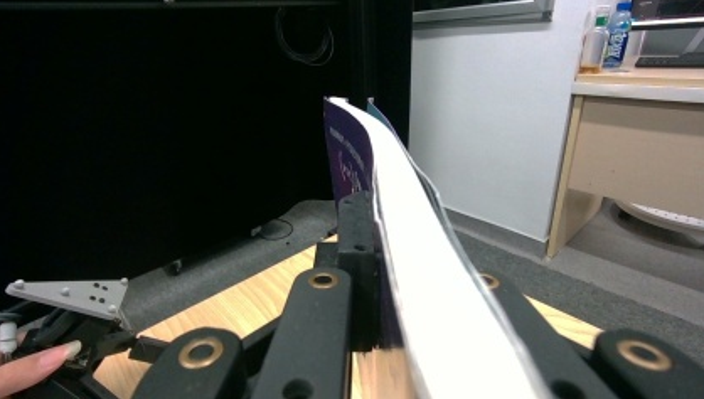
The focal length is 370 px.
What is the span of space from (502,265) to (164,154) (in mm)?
1358

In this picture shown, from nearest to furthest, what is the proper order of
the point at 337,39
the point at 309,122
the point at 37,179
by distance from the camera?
the point at 37,179 → the point at 337,39 → the point at 309,122

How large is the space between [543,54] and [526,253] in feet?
2.614

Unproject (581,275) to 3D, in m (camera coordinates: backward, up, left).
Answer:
(-1.403, -0.292, -0.885)

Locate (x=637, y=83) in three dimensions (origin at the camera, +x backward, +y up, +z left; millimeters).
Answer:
(-1114, 356, -875)

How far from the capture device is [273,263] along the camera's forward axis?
5.264ft

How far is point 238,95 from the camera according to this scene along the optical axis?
1.369m

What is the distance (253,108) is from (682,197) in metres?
1.492

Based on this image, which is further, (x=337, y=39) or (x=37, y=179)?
(x=337, y=39)

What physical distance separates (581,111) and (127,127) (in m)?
1.512

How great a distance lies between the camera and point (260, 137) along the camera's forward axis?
1.508m

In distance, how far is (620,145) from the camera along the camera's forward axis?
1.207 metres

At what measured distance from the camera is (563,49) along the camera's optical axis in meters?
1.220

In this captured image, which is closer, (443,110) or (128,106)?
(128,106)

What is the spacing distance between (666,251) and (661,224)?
11.2 cm

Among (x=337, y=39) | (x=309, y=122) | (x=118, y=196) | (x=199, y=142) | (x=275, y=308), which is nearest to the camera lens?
(x=275, y=308)

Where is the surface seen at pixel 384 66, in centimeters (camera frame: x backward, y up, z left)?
(-148.3, 54.0, -13.3)

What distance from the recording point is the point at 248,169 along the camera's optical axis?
5.026 ft

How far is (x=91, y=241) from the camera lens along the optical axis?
3.971 ft

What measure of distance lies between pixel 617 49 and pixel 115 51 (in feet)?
5.269

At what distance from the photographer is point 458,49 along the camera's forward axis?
148.6 centimetres

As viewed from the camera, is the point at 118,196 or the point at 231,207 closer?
the point at 118,196

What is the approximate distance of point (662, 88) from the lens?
1.066 m
